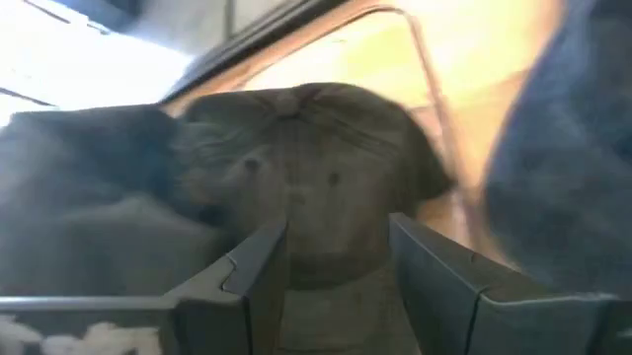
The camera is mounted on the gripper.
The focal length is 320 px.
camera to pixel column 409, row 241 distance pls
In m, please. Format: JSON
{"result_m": 0.088}
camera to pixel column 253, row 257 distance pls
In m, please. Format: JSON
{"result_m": 0.072}
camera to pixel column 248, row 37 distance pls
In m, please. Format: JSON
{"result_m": 0.417}
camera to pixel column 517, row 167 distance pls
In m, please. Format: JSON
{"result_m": 0.190}
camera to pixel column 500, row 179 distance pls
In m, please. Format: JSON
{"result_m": 0.199}
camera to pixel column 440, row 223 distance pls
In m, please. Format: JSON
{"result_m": 0.230}
